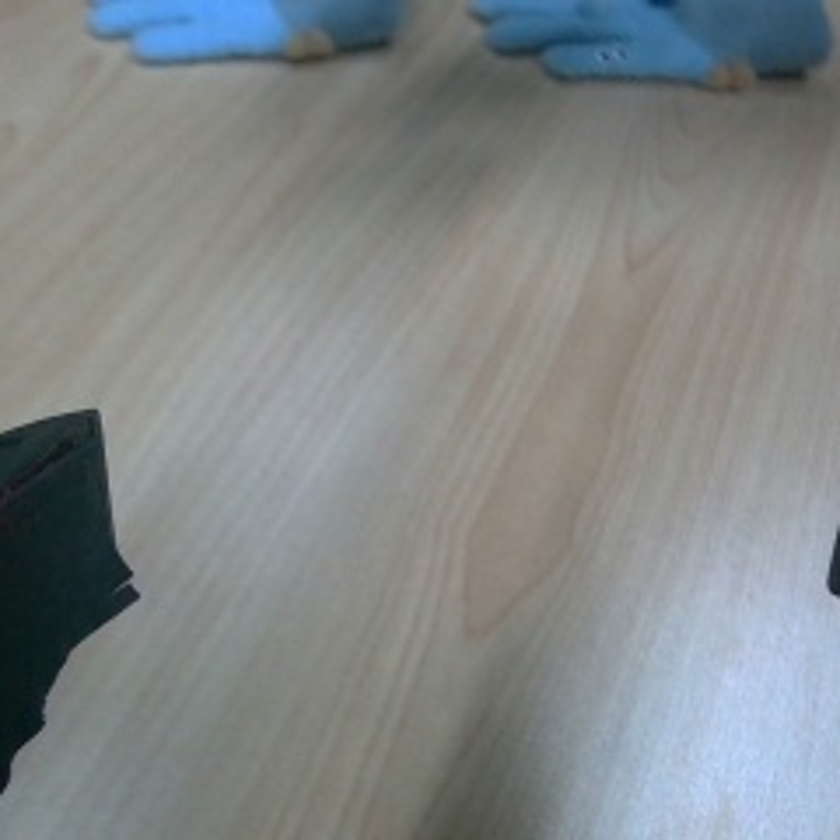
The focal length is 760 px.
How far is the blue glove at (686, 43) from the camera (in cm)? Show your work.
Real span ≈ 12.7 cm
Edges: (491, 43), (831, 43)
Span in pixels = 831 − 491 = 340 px
Depth = focal length × real span / span in pixels = 760 × 12.7 / 340 = 28.4 cm
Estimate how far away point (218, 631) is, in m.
0.170
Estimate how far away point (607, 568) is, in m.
0.180
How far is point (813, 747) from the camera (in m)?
0.157
